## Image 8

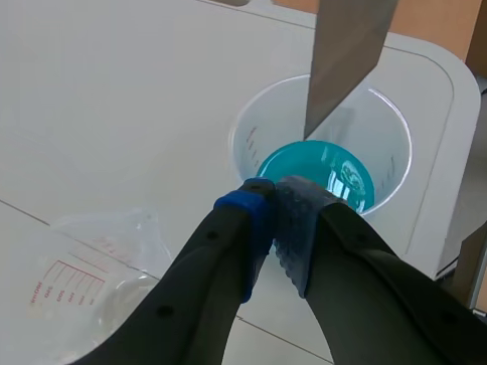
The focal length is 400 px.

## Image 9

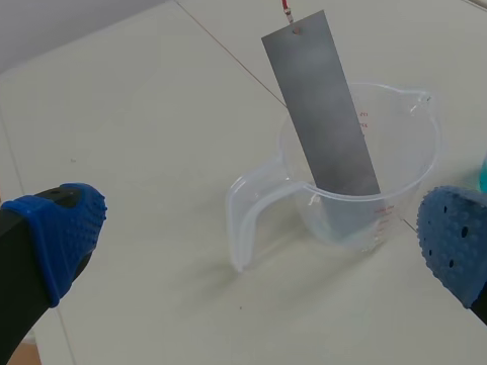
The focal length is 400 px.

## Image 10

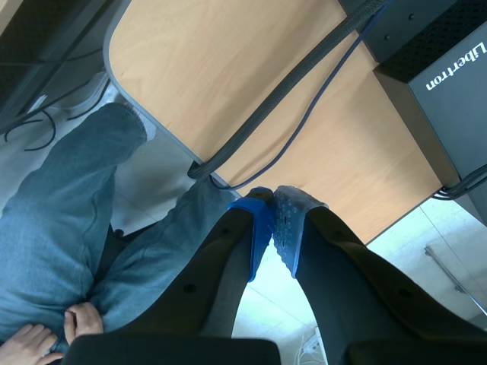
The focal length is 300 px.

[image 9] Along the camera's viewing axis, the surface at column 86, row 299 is 11.2 inches out.
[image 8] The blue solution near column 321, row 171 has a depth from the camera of 10.5 inches.
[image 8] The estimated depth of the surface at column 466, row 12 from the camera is 24.9 inches.
